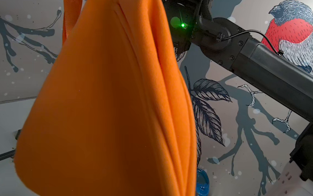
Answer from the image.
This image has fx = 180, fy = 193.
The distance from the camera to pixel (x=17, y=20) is 60.3 cm.
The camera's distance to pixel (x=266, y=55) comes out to 24.1 cm.
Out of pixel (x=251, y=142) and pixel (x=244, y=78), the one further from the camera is pixel (x=251, y=142).
